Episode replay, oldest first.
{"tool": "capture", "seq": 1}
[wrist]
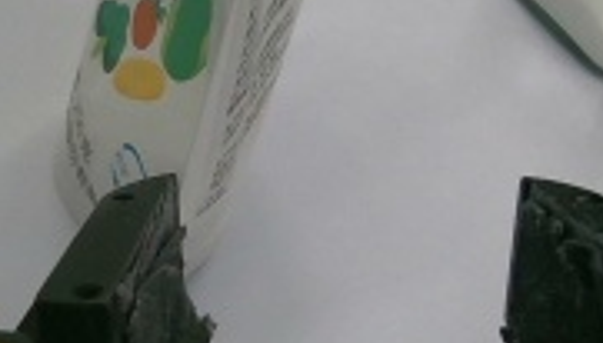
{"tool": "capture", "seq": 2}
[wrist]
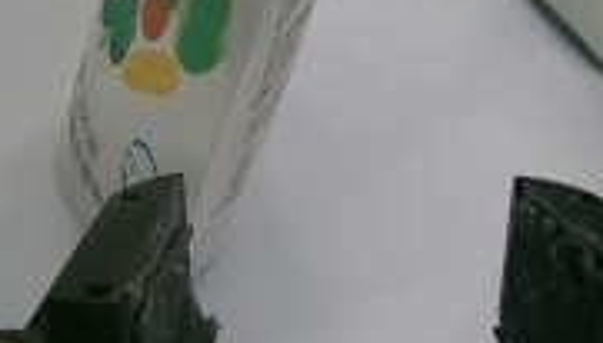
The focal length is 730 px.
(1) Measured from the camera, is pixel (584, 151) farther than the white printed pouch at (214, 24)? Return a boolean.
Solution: true
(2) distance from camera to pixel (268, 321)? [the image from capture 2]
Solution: Looks like 17.6cm.
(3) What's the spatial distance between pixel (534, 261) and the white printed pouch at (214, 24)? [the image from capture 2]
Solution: They're about 6.5cm apart.
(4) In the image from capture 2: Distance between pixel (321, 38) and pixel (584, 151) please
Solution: Roughly 10.3cm in a straight line.
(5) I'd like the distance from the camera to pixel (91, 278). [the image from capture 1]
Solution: Estimated at 7.8cm.
